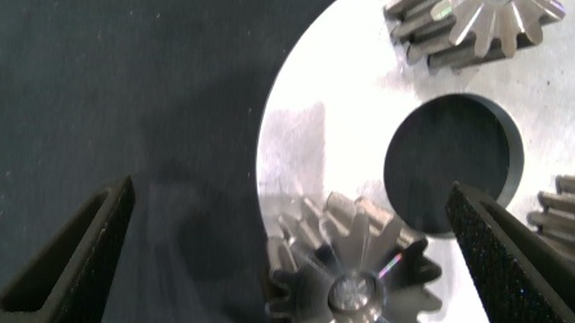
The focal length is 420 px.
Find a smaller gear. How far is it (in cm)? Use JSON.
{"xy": [351, 269], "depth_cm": 11.3}
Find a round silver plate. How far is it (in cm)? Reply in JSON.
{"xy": [560, 94], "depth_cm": 14.7}
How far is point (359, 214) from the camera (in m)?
0.114
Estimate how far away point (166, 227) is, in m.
0.151
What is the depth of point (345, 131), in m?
0.144
